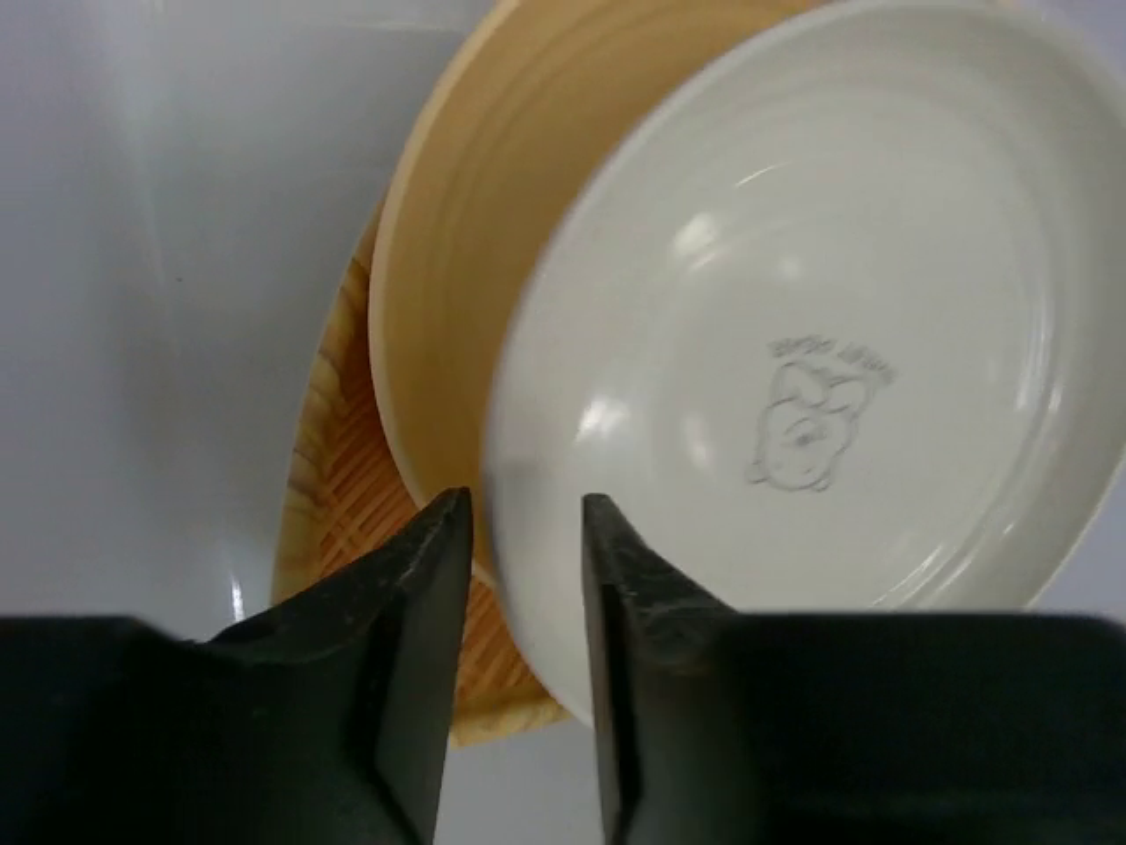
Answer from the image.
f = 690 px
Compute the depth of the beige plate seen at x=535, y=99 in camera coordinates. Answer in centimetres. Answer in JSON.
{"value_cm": 16.2}
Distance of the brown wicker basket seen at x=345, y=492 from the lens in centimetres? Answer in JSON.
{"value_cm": 17.1}
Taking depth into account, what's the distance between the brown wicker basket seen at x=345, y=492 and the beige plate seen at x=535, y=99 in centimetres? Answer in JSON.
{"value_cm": 10.5}
